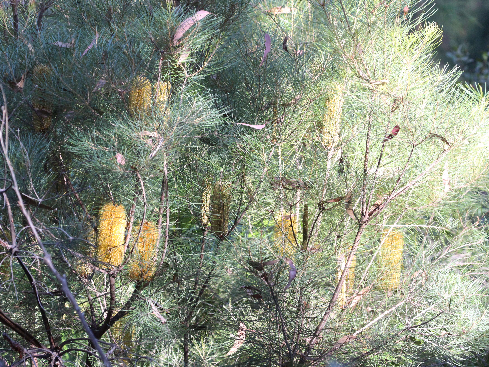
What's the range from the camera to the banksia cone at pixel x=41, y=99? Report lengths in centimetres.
118.1 centimetres
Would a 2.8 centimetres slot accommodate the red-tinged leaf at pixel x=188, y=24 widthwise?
yes
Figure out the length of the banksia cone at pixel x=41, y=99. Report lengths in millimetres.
136 millimetres
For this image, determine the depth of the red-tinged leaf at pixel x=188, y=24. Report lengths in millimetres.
1056 millimetres
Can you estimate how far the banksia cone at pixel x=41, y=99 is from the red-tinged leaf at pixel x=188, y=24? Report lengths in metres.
0.340 metres
